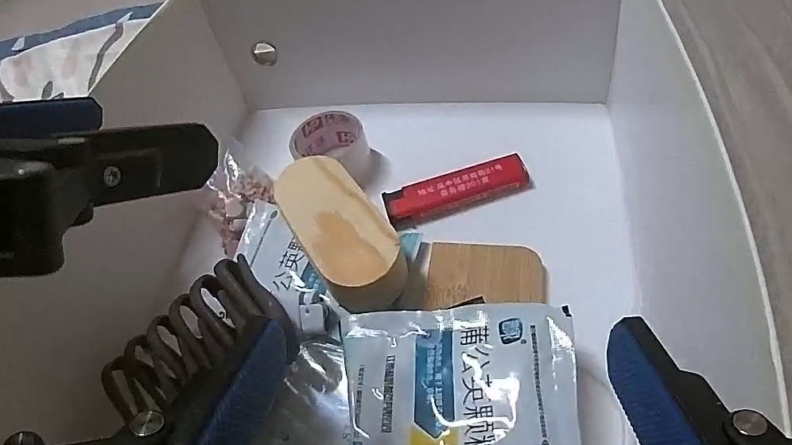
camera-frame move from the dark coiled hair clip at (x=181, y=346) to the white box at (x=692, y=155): 19 cm to the right, 8 cm up and 3 cm back
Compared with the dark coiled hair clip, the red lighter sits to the right in the photo.
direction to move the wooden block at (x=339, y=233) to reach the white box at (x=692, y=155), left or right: right
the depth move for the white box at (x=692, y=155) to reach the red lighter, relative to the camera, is farther
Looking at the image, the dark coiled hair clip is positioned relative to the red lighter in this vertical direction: down.
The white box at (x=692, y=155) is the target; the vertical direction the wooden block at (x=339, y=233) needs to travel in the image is up.
